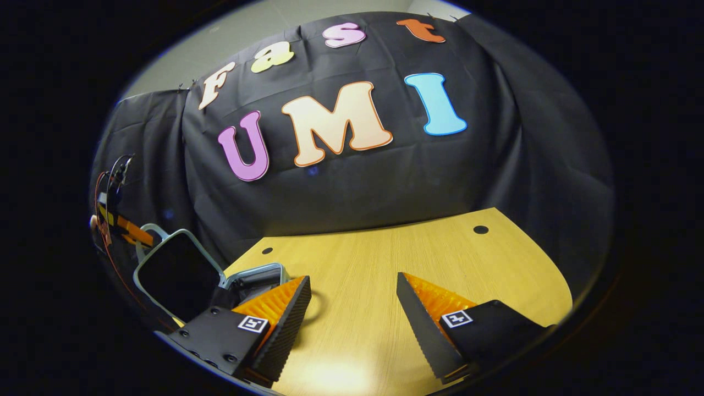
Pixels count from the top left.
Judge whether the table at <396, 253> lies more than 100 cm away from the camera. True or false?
False
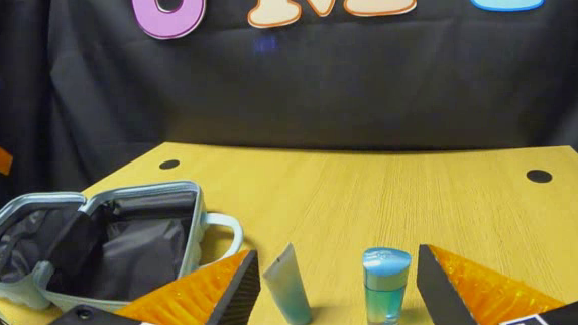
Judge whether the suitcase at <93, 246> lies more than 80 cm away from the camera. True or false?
False
